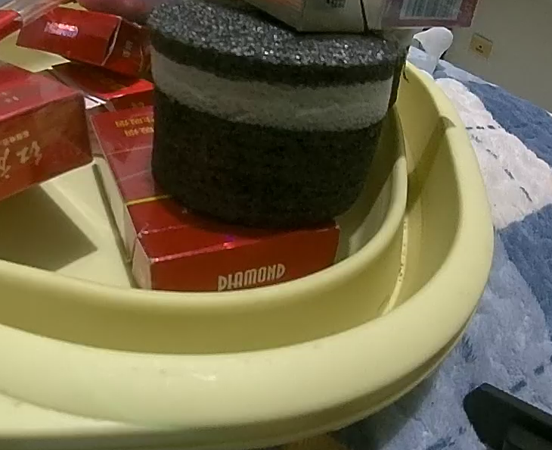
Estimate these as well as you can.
Q1. I'd like the distance from the camera to the point at (310, 105). (Unit: cm) Use a full sentence.
A1. Looking through the camera, the point at (310, 105) is about 10.6 cm away.

Q2. which is nearer, the point at (18, 420) or the point at (128, 157)
Use a full sentence.
A2. Between the point at (18, 420) and the point at (128, 157), the lens is nearest to the point at (18, 420).

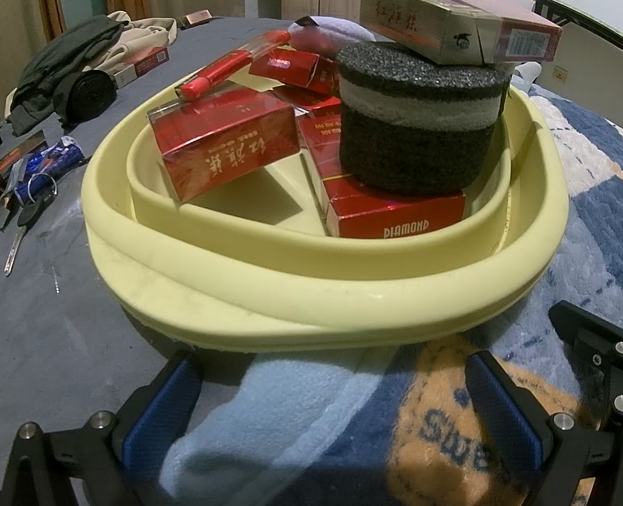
Q3. I'd like the distance from the camera to the point at (215, 448). (Unit: cm) Use a full sentence.
A3. Looking through the camera, the point at (215, 448) is about 8.0 cm away.

Q4. which is nearer, the point at (171, 430) or the point at (134, 157)
Use a full sentence.
A4. Between the point at (171, 430) and the point at (134, 157), the lens is nearest to the point at (171, 430).

